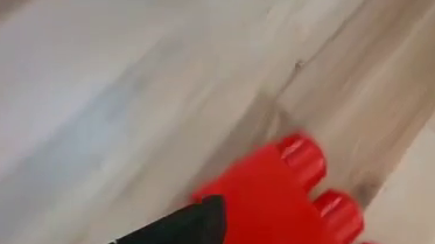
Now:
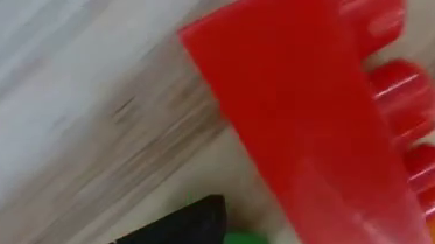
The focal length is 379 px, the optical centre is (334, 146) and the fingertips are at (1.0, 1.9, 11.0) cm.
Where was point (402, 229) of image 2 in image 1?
out of view
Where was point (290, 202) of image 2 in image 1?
out of view
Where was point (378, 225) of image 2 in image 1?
out of view
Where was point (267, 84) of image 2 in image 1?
[254, 214]
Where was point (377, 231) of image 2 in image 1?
out of view
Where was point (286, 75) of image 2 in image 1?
[265, 206]
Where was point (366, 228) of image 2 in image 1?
out of view
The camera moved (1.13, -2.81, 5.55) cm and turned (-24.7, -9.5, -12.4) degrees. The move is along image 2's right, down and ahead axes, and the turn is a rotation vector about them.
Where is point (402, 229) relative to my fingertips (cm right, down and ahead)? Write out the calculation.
In image 1: out of view, so can't triangulate
Depth by eye: about 11.8 cm
Right of the camera = (x - centre x) * depth / focal length = (402 - 334) * 11.8 / 379 = 2.1 cm
Down from the camera = (y - centre y) * depth / focal length = (229 - 146) * 11.8 / 379 = 2.6 cm
Offset = (right, down, depth) - fingertips = (2.1, 2.6, 11.8) - (1.0, 1.9, 11.0) = (1.1, 0.7, 0.8) cm
Would closing now pinch that exact spot? maybe
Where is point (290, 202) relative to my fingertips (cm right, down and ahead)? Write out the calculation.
In image 1: out of view, so can't triangulate
Depth by eye: about 10.8 cm
Right of the camera = (x - centre x) * depth / focal length = (290 - 334) * 10.8 / 379 = -1.3 cm
Down from the camera = (y - centre y) * depth / focal length = (202 - 146) * 10.8 / 379 = 1.6 cm
Offset = (right, down, depth) - fingertips = (-1.3, 1.6, 10.8) - (1.0, 1.9, 11.0) = (-2.3, -0.3, -0.2) cm
Would closing now pinch that exact spot? maybe
